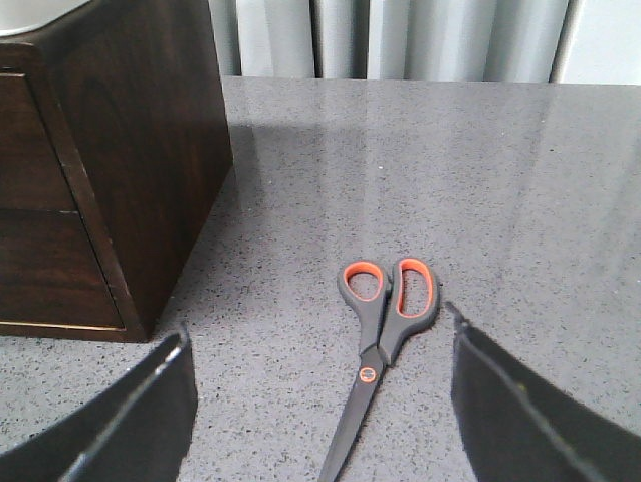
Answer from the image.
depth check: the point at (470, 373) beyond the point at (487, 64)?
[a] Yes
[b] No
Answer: [b]
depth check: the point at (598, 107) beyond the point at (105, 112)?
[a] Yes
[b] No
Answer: [a]
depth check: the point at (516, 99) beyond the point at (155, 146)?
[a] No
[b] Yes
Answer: [b]
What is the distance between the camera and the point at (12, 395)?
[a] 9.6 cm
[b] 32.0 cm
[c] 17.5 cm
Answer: [b]
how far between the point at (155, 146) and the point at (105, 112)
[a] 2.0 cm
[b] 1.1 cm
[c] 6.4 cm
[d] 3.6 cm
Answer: [c]
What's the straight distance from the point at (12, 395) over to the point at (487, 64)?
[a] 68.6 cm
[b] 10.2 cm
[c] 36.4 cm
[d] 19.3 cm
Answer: [a]
